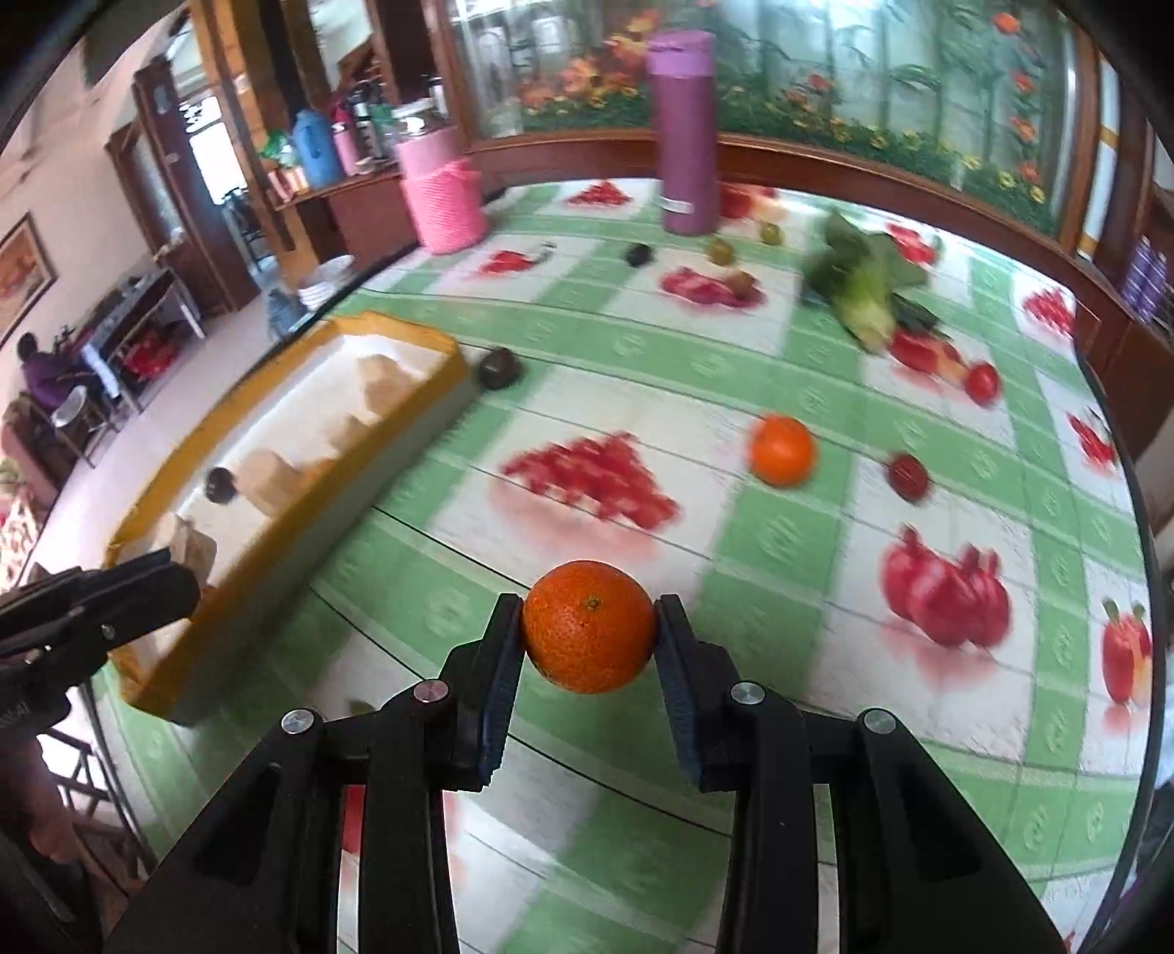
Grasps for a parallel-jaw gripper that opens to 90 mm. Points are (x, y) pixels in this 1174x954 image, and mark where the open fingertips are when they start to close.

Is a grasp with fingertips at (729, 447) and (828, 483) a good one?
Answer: Yes

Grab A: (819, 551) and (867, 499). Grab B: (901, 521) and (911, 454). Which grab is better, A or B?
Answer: B

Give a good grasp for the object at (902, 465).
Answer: [[886, 515], [919, 456]]

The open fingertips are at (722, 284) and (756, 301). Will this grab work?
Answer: Yes

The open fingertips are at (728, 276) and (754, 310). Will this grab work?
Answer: Yes

